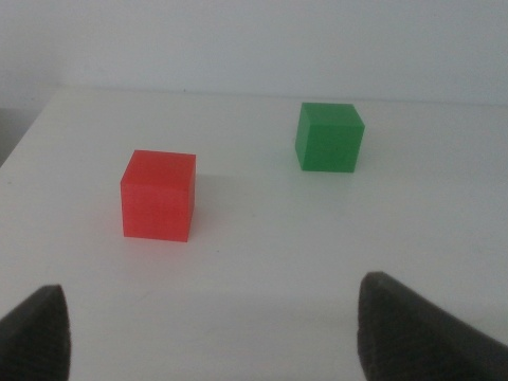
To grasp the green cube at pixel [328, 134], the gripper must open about 6.3 cm.
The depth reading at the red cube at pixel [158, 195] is 35.7 cm.
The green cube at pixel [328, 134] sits 45.4 cm from the camera.
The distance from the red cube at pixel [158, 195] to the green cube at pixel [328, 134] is 19.0 cm.
